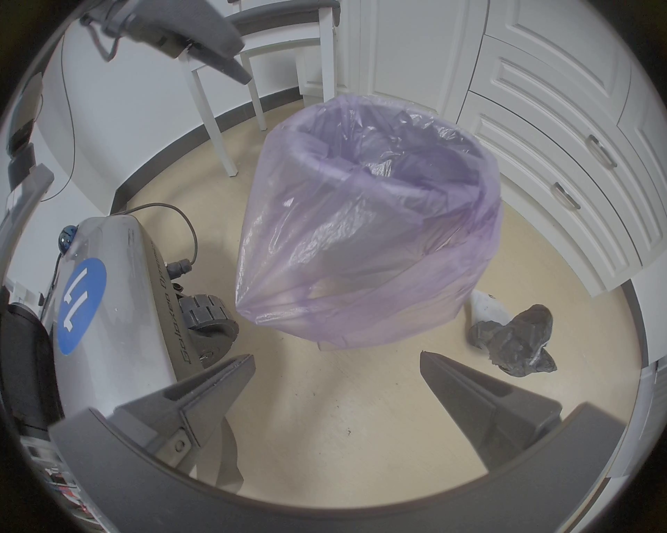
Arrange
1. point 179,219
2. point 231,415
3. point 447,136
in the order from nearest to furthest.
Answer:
1. point 447,136
2. point 231,415
3. point 179,219

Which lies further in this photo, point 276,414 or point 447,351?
point 447,351

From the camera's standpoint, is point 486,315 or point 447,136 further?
point 486,315

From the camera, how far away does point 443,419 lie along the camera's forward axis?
22.1cm

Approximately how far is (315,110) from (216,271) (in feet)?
1.154

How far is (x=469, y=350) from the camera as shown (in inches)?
10.62

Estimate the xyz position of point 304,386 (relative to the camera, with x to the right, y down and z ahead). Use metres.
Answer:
(-0.047, 0.195, 0.260)

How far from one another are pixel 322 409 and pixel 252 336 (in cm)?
17.2

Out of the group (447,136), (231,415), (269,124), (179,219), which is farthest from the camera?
(269,124)

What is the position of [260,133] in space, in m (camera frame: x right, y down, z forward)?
(-0.328, -0.607, 0.669)

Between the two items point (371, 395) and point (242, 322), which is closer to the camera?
point (371, 395)

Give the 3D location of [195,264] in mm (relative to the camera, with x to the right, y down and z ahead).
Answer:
(-329, -6, 367)

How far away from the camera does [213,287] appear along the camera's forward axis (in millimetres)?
338

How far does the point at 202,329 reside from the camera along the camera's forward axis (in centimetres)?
20.1

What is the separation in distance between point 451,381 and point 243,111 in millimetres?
1269

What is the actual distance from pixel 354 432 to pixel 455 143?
44.1cm

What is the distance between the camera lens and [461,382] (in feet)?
0.178

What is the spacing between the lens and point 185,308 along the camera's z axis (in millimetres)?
194

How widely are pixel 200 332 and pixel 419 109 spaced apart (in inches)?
16.86

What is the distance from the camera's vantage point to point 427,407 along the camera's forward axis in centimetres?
23.4

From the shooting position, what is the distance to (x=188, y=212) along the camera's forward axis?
0.447 metres

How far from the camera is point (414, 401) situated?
9.51 inches

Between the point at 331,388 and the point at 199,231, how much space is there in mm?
479
